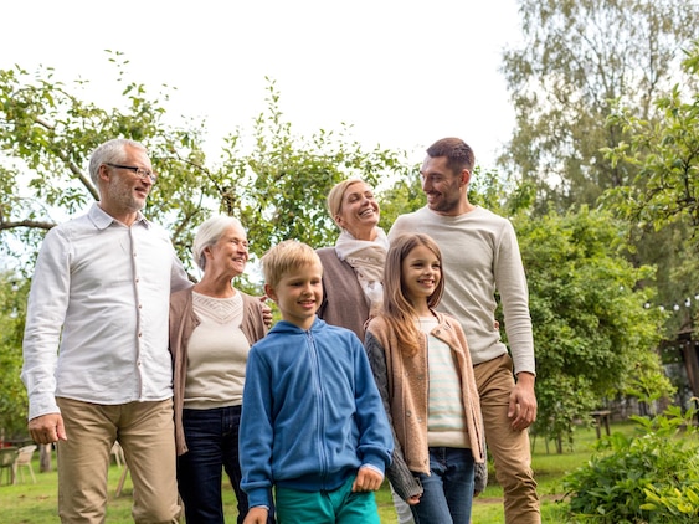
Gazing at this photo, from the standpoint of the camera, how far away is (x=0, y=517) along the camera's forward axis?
14052 mm

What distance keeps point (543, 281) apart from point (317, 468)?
1099 centimetres

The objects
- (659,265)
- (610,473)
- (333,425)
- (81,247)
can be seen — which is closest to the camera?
(333,425)

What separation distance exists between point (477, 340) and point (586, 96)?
25190 millimetres

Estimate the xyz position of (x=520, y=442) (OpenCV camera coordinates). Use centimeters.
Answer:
(78, 82, 388)

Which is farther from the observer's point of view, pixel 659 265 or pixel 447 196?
pixel 659 265

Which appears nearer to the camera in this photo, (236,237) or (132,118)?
(236,237)

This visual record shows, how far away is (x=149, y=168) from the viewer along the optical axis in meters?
3.92

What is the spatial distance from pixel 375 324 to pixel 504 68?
25.9 m

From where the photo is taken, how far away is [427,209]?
4.17m

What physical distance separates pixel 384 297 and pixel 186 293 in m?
1.02

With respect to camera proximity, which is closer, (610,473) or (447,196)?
(447,196)

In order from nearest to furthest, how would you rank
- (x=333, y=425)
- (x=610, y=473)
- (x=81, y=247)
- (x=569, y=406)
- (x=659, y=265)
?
(x=333, y=425) → (x=81, y=247) → (x=610, y=473) → (x=569, y=406) → (x=659, y=265)

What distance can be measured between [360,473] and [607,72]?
26.6 m

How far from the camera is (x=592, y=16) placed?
89.9ft

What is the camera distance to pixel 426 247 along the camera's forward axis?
354cm

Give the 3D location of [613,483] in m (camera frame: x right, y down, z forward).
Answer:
(1.94, 1.63, 6.24)

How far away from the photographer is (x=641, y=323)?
14411 millimetres

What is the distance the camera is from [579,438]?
26.4 metres

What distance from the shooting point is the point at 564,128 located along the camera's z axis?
1070 inches

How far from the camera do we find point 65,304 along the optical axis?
3.64 metres

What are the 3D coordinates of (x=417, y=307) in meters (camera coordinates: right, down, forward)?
(0.29, 0.19, 3.59)

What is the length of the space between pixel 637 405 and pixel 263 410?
3372 cm
